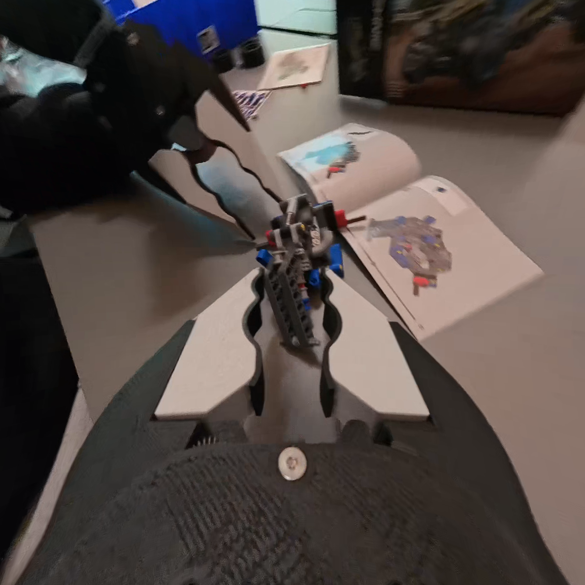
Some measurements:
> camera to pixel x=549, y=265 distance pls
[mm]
178 mm
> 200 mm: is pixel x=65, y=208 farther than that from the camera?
yep
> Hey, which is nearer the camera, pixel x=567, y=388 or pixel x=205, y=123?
pixel x=567, y=388
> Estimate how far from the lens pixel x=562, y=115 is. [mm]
248 mm
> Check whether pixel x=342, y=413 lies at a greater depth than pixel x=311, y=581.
yep
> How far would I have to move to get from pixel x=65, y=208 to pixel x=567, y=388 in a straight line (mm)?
537 mm
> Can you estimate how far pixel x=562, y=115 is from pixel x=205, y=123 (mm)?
349 mm
